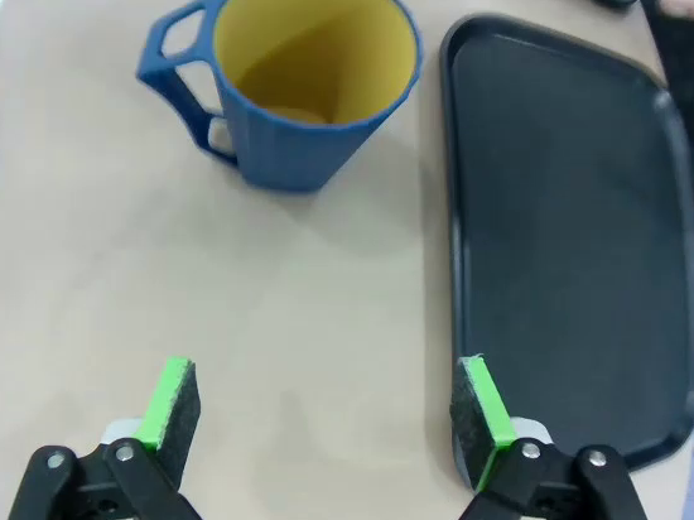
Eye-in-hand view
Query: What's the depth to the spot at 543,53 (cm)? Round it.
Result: 32 centimetres
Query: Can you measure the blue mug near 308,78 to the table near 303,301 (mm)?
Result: 122 millimetres
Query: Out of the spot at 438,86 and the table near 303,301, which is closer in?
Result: the table near 303,301
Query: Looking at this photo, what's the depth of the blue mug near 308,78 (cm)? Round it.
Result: 23 centimetres
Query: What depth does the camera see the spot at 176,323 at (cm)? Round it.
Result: 24 centimetres
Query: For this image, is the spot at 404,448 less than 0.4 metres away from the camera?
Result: yep
